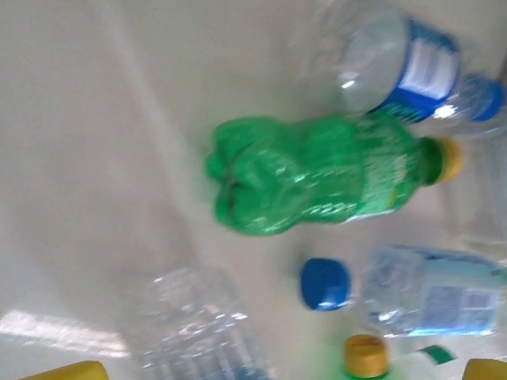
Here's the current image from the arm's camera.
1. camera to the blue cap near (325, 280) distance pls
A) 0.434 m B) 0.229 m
B
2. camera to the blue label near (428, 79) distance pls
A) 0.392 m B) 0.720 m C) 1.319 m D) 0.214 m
D
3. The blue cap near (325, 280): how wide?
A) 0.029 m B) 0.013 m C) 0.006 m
A
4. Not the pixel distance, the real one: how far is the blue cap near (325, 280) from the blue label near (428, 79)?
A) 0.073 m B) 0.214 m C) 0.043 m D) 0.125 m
D
